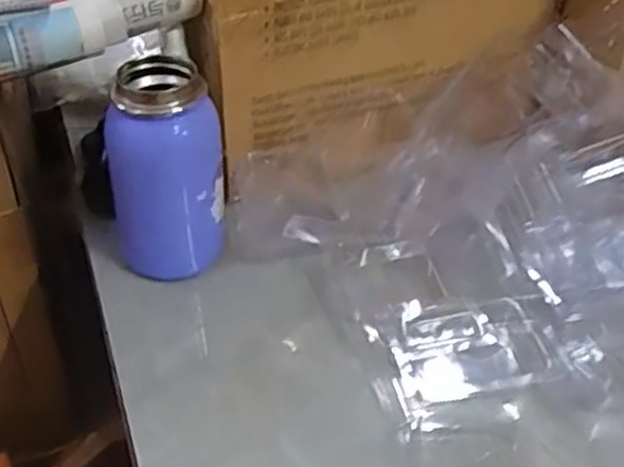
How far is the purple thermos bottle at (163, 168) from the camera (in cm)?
50.9
